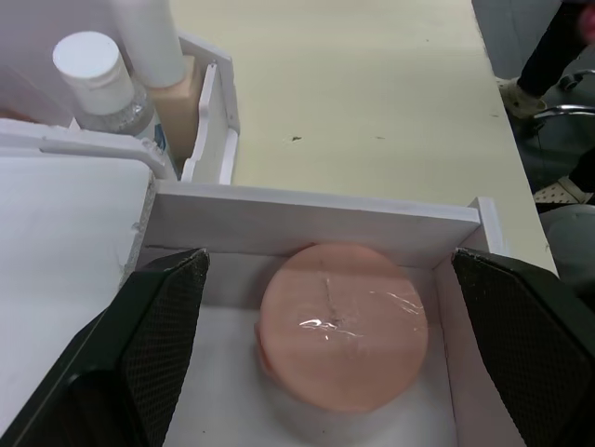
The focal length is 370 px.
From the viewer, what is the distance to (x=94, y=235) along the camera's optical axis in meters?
0.100

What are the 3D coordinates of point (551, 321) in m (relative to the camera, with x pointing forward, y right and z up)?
(0.063, 0.044, -0.017)

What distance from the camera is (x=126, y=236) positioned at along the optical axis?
10.0 centimetres

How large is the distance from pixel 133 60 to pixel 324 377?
153 millimetres

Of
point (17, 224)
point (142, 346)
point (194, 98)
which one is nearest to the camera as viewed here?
point (142, 346)

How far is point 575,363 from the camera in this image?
5.8 centimetres

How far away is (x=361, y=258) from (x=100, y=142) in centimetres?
9.1

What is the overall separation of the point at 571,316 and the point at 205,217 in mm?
101

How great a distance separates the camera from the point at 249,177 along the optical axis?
25.7 centimetres

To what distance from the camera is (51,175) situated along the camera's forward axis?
0.352 ft

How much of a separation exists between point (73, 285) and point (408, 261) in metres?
0.114

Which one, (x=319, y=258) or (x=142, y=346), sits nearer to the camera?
(x=142, y=346)

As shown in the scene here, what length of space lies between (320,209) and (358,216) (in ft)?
0.042

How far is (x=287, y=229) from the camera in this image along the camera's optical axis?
128 mm

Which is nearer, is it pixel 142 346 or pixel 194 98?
pixel 142 346

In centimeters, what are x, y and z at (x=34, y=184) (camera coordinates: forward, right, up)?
(10.6, -7.7, 1.1)

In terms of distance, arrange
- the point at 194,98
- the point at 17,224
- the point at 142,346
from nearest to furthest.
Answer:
the point at 142,346
the point at 17,224
the point at 194,98

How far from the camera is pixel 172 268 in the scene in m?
0.080

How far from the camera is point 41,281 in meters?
0.093

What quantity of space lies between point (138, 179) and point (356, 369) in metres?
0.088

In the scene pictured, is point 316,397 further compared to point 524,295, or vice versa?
point 316,397

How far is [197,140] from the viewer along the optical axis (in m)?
0.190

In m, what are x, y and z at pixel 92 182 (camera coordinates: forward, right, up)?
(0.106, -0.060, 0.012)
